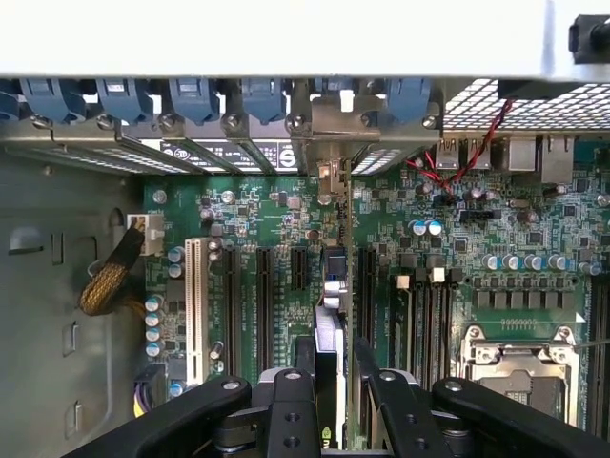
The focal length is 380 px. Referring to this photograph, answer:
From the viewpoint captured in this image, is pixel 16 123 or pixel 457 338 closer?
pixel 16 123

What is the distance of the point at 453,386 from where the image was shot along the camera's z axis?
10.8 cm

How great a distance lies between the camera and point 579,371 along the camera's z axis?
0.232 metres

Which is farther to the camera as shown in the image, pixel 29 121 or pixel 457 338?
pixel 457 338

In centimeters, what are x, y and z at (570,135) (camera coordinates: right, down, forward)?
(13.9, -5.1, 19.5)

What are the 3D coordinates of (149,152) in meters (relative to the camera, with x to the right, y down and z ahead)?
(-0.060, -0.031, 0.143)

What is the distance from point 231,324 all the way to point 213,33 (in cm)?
17.9

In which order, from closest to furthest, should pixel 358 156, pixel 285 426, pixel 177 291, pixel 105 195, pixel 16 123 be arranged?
pixel 285 426
pixel 16 123
pixel 358 156
pixel 105 195
pixel 177 291

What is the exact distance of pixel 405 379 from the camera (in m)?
0.115

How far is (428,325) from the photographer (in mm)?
228

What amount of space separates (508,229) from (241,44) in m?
0.207

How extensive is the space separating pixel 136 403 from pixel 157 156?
0.450 ft

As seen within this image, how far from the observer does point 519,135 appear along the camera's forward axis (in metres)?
0.194

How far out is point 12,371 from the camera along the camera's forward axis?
0.455ft

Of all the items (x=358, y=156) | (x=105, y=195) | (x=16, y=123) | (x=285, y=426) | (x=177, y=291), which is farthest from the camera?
(x=177, y=291)

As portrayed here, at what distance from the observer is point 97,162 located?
0.510ft

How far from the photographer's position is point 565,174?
0.197 meters

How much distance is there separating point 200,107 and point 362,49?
0.051 meters

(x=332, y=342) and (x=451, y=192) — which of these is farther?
(x=451, y=192)

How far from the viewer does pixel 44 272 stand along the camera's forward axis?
0.155 m

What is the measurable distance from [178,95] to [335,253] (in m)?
0.098

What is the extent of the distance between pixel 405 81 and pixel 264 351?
0.581 feet

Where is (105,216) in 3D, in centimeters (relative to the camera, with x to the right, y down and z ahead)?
(-10.6, -0.9, 19.9)
